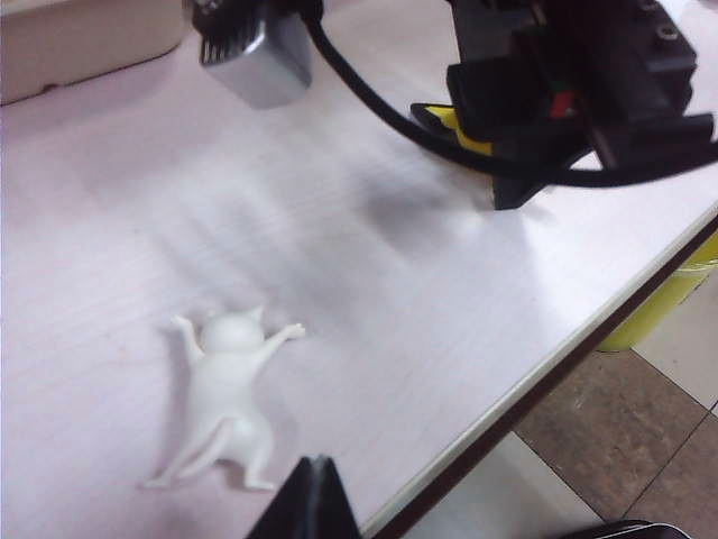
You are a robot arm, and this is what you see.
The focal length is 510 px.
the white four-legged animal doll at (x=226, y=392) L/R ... left
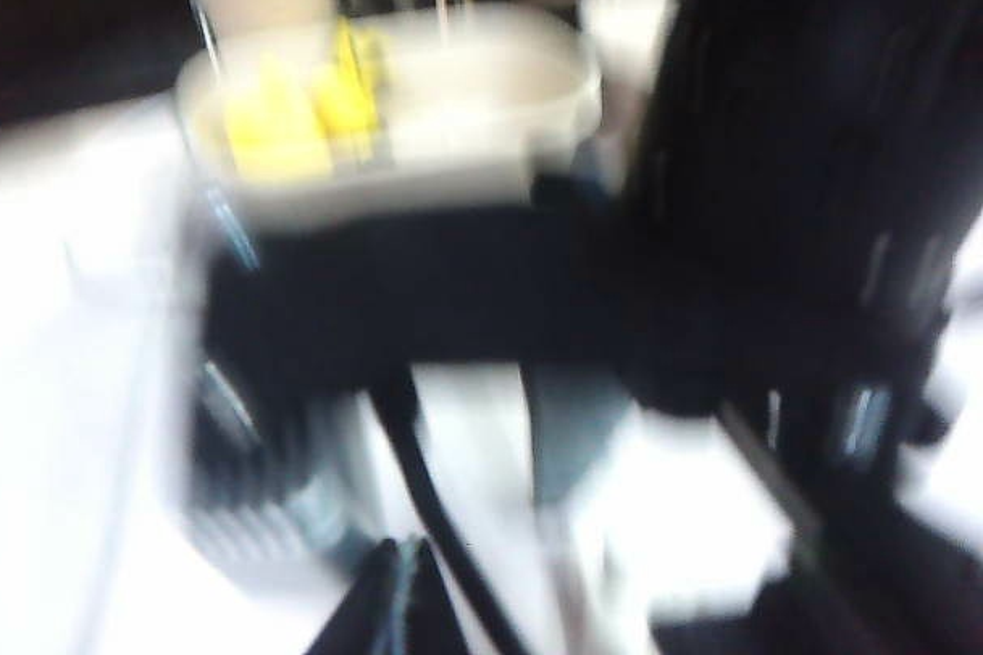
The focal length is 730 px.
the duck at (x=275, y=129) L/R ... left
